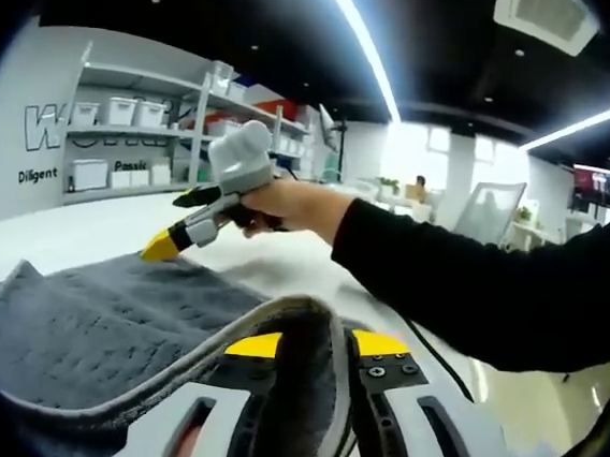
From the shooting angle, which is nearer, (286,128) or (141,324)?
(141,324)

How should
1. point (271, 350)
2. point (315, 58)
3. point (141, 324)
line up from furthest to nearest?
1. point (315, 58)
2. point (141, 324)
3. point (271, 350)

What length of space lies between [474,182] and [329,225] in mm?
5231

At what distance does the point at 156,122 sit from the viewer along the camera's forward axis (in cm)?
168.3

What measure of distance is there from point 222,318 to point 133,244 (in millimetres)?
272

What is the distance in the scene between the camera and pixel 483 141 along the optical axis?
11.834 feet

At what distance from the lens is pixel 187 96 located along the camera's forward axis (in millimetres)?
2227

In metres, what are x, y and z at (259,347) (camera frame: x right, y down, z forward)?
(-0.021, 0.054, 0.092)

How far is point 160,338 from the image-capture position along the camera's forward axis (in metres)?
0.127

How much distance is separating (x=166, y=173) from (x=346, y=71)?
10.232 feet

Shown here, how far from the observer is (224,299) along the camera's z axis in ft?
0.627

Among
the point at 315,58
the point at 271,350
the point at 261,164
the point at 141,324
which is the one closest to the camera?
the point at 271,350

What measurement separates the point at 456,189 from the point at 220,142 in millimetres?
5207

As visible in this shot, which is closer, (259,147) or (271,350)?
(271,350)

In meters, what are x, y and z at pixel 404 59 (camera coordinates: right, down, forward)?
(1.376, -2.413, 2.327)

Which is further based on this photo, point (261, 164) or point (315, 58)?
point (315, 58)

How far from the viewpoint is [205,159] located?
122.03 inches

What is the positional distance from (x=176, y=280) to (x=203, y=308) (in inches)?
2.62

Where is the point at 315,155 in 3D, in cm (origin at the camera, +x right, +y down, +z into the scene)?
(25.0, -186.8, 556.6)

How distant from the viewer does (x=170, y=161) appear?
255.4 centimetres

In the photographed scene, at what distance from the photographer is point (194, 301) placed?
17.9 cm

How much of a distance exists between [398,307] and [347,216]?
10.9 cm

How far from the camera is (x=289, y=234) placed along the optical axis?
1.601 feet
